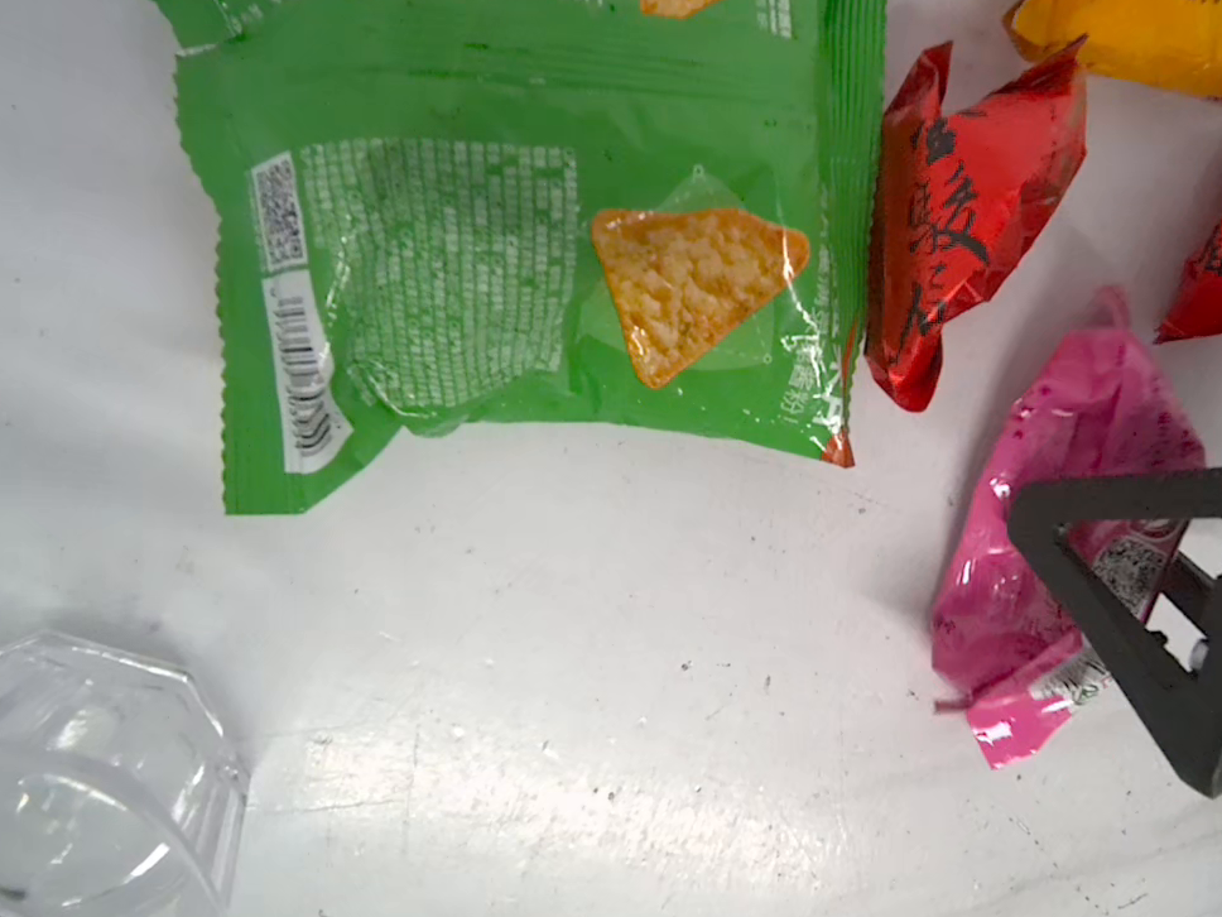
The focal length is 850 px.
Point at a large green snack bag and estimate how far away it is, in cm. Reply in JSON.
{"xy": [522, 135], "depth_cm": 13.8}
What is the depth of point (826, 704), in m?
0.239
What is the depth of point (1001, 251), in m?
0.180
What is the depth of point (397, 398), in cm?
15.8
